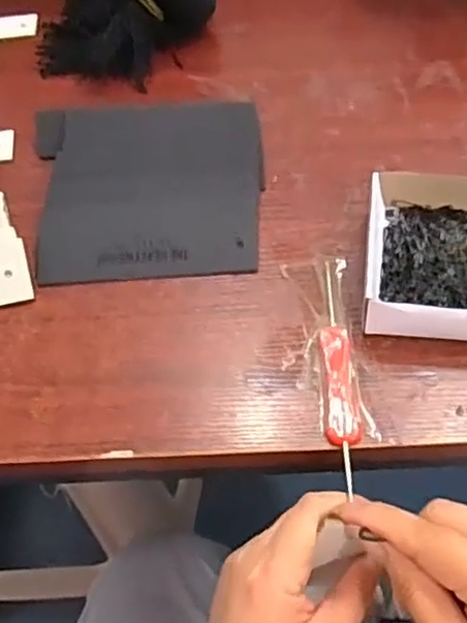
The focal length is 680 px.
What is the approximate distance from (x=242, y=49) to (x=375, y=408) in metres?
0.339

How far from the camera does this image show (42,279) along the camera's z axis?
0.397 meters

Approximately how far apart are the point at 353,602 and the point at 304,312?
147mm

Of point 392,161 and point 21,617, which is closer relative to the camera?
point 392,161

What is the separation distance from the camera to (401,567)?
26.0 centimetres

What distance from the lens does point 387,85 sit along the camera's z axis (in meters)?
0.483

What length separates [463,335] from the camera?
1.107ft

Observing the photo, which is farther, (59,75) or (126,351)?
(59,75)

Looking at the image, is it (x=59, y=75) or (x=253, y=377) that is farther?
(x=59, y=75)

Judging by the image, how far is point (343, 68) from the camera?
0.501 metres

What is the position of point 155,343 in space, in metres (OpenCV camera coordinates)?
(-0.041, 0.017, 0.360)

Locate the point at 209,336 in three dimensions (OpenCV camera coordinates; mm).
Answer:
(-12, 13, 359)

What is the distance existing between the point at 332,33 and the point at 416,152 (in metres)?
0.156

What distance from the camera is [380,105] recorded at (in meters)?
0.470

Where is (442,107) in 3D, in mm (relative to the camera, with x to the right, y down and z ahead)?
(144, -140, 461)

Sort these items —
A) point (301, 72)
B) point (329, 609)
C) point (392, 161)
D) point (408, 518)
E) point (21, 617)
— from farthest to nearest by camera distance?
1. point (21, 617)
2. point (301, 72)
3. point (392, 161)
4. point (329, 609)
5. point (408, 518)

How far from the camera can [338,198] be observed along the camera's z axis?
0.418 m

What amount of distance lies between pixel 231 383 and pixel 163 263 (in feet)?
0.289

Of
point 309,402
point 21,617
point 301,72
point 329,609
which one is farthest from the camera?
point 21,617

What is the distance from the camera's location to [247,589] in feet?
0.932

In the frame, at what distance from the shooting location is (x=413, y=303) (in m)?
0.350

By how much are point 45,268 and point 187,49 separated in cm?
24.1
